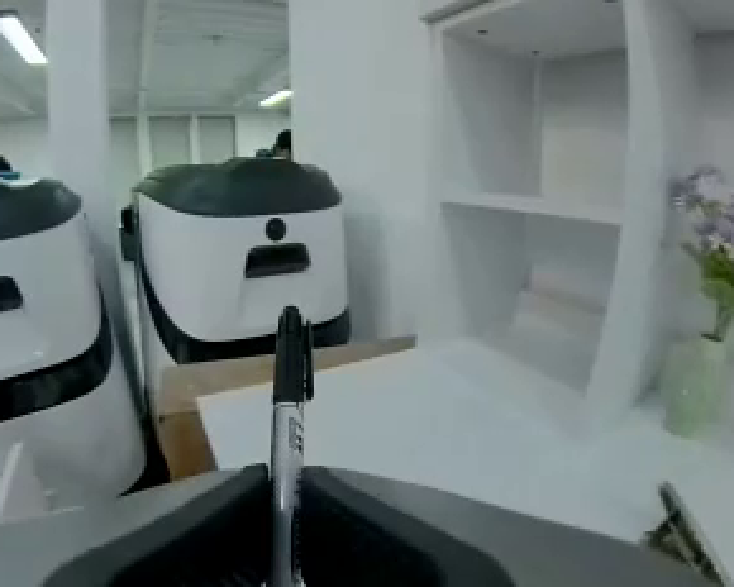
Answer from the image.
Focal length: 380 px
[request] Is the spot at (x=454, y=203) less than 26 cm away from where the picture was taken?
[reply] no
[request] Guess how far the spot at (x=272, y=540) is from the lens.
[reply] 9.8 cm
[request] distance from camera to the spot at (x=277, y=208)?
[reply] 84.8 cm
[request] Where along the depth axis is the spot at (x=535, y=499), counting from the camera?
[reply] 34.9 cm
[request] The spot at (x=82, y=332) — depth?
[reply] 71.0 cm
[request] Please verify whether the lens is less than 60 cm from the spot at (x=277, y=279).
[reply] no
